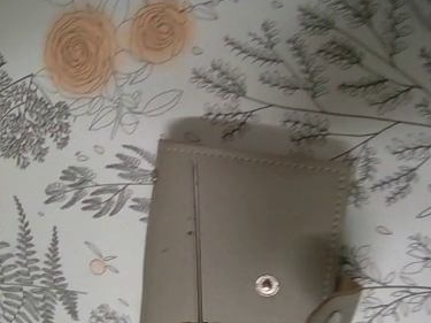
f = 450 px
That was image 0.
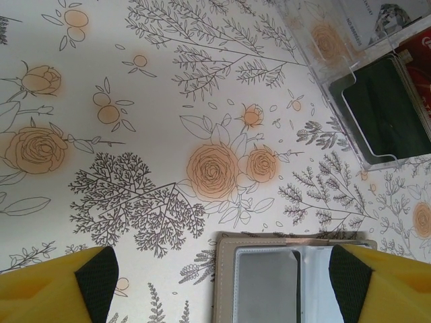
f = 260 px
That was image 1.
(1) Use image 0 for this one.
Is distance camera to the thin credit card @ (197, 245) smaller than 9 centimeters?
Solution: no
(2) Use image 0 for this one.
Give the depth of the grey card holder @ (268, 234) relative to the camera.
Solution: Its depth is about 17.6 centimeters.
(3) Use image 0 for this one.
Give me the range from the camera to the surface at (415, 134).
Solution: About 17.0 centimeters from the camera.
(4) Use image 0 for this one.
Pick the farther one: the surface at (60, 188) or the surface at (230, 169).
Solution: The surface at (60, 188).
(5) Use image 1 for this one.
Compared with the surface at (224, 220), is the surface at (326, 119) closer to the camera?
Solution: no
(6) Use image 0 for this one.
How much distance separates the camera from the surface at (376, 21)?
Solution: It's 17.1 centimeters away.
